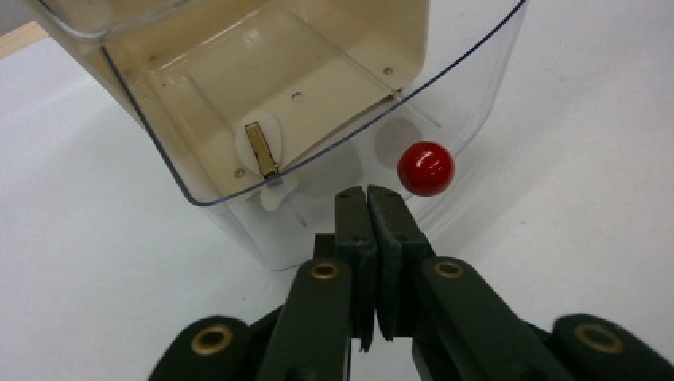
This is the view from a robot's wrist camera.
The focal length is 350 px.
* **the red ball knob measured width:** 1.5 centimetres
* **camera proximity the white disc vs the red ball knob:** the red ball knob
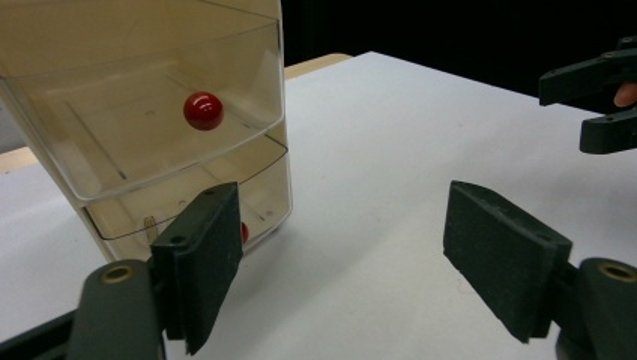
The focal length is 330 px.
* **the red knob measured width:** 1.6 centimetres
